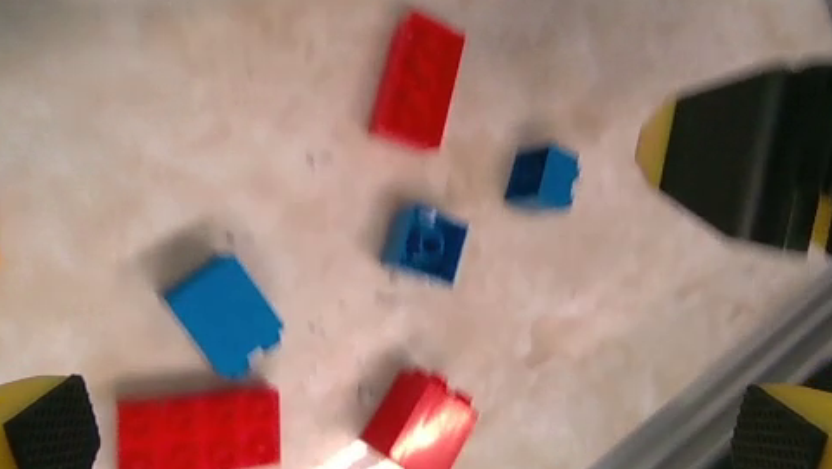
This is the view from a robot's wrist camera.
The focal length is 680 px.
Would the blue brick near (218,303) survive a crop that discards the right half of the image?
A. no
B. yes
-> B
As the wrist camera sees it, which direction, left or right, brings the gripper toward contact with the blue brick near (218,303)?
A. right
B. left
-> B
